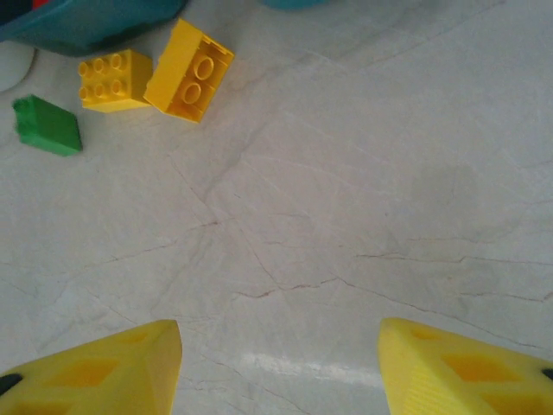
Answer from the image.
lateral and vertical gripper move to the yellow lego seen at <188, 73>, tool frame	left 4.9 centimeters / up 5.7 centimeters
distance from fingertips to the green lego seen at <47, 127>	23.4 centimeters
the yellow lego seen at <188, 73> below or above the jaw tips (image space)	above
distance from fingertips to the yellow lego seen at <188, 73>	15.3 centimeters
